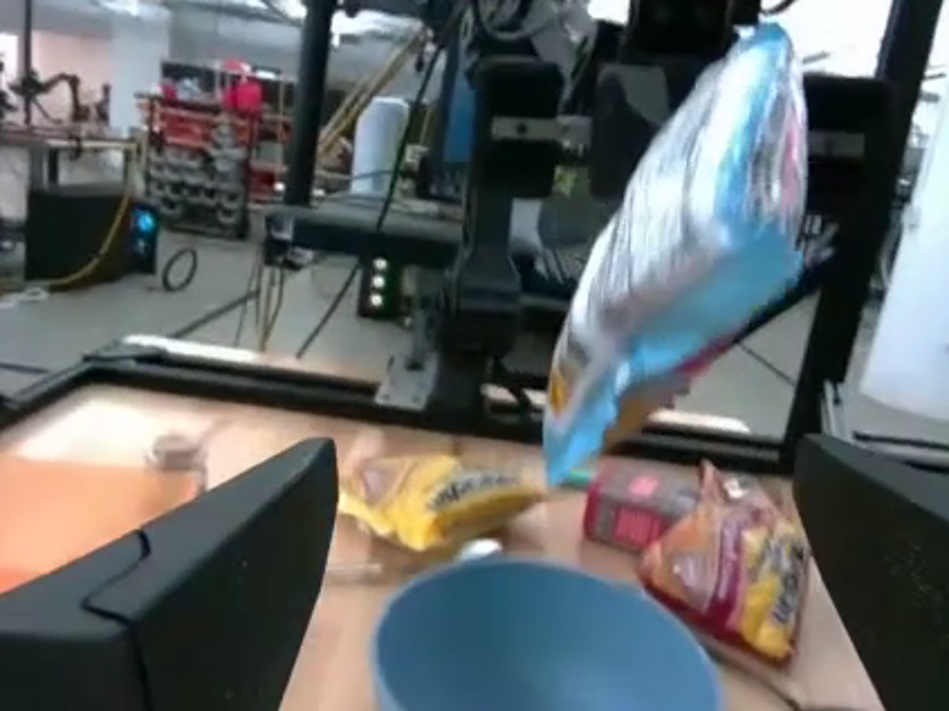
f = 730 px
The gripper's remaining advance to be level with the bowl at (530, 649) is 20.1 cm.
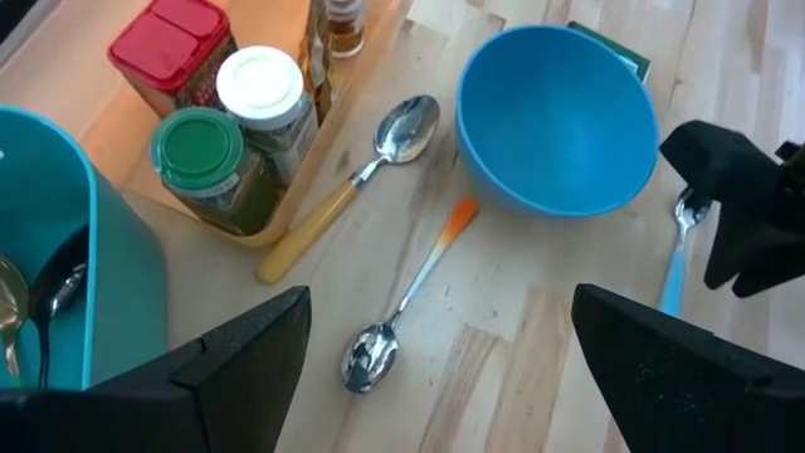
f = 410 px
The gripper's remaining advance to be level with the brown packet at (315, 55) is 18.2 cm.
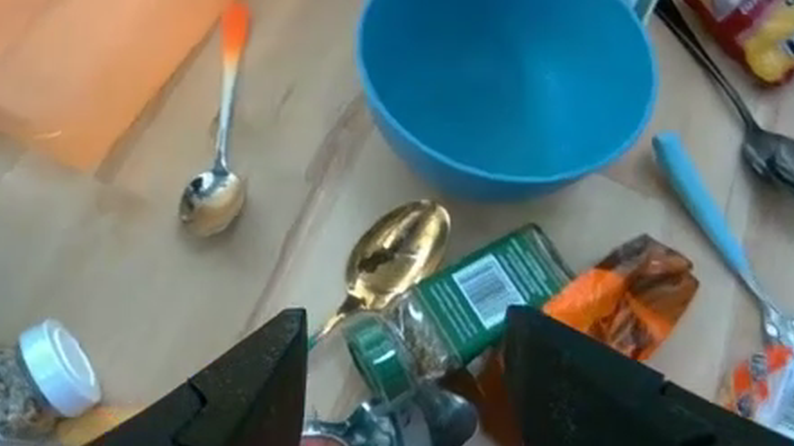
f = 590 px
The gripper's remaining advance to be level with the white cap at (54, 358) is 11.7 cm.
